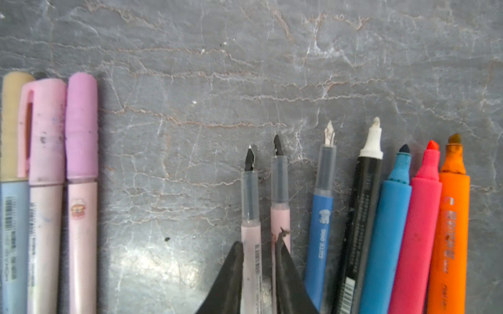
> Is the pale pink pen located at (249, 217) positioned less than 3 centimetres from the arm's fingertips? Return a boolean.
true
